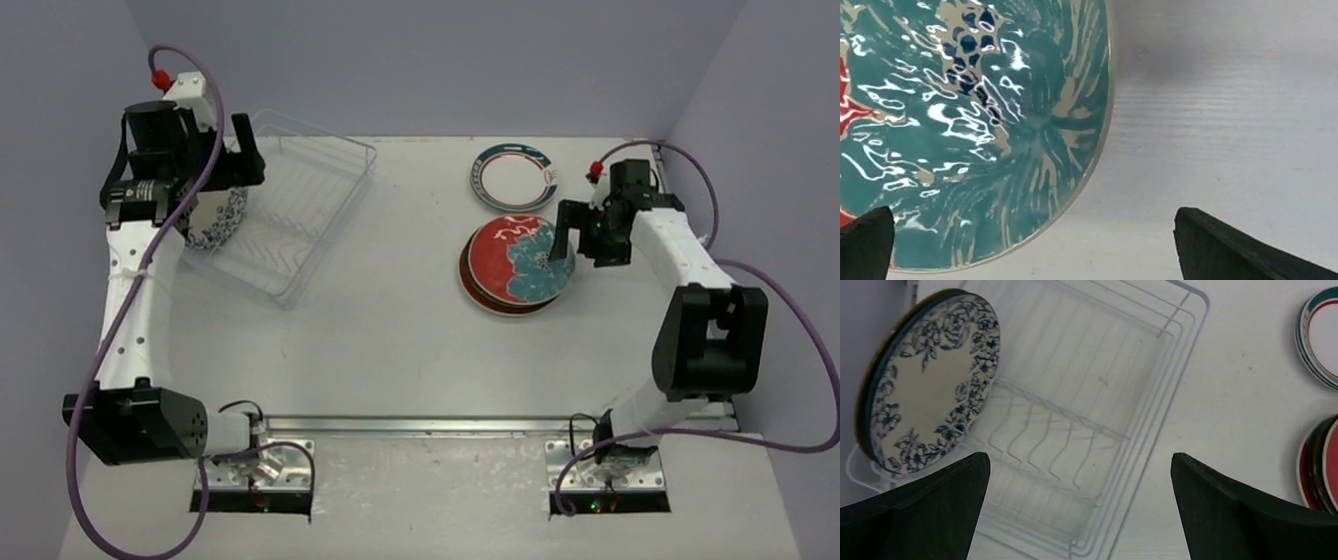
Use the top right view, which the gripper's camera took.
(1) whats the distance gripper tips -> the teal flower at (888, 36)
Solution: 10.5 centimeters.
